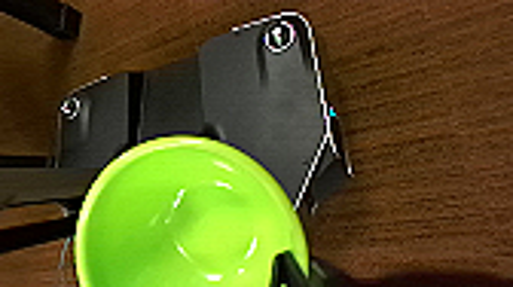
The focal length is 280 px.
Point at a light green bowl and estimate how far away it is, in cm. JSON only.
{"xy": [187, 224], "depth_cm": 16.9}
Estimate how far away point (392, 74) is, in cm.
65.0
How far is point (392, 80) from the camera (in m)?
0.65
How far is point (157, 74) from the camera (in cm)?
66.5
